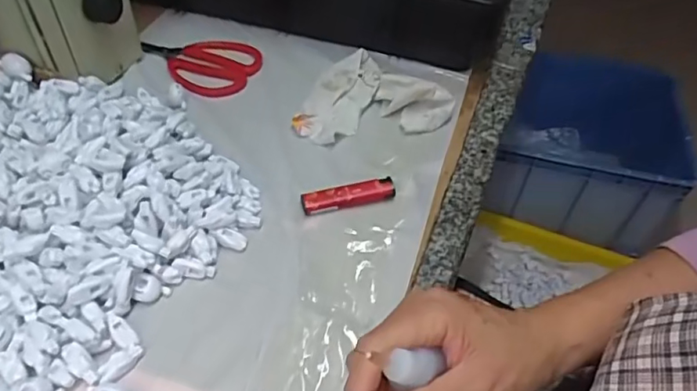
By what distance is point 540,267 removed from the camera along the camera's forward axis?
4.398ft

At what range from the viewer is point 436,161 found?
482 mm

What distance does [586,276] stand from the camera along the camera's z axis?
133.0cm

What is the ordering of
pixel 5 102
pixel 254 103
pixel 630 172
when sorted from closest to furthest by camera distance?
pixel 5 102
pixel 254 103
pixel 630 172

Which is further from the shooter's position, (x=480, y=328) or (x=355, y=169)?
(x=355, y=169)

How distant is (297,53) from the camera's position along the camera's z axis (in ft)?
1.94

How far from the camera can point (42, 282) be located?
0.36 metres

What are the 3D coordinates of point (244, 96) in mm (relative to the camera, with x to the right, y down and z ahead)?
(-101, -96, 528)

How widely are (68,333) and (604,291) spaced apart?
13.09 inches

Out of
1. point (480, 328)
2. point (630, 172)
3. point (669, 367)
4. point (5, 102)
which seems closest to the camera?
point (669, 367)

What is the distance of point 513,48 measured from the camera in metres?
0.65

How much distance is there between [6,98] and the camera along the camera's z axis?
17.79 inches

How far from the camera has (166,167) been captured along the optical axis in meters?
0.41

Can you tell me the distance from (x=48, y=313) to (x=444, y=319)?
25.0 centimetres

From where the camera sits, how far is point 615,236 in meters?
1.31

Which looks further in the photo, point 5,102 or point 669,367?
point 5,102

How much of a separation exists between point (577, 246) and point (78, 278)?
123.5cm

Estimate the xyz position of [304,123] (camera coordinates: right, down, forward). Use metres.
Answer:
(-0.040, -0.065, 0.496)

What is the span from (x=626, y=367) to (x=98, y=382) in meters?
0.29

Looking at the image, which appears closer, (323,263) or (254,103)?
(323,263)

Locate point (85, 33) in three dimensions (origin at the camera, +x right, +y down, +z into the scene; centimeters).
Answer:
(-23.5, -14.5, 48.8)

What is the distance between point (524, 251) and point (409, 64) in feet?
2.95

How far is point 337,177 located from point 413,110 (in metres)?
0.11
